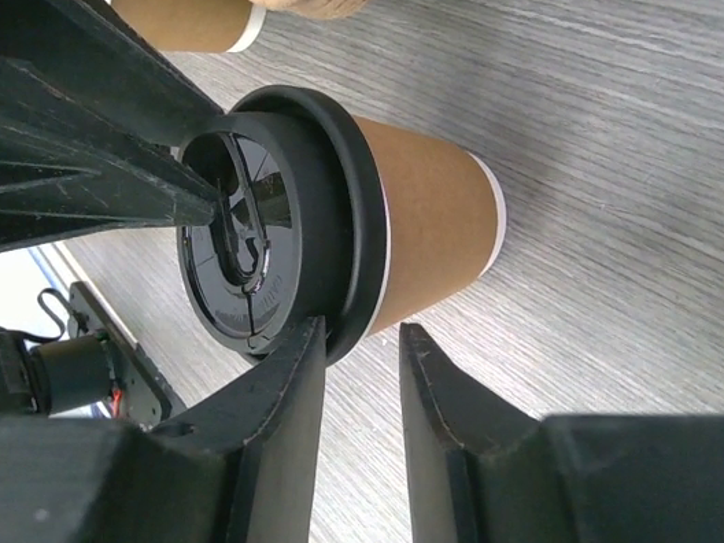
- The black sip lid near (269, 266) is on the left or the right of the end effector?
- Left
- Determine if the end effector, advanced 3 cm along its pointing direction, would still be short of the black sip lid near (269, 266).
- No
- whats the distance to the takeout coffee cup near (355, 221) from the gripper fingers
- 3.2 cm
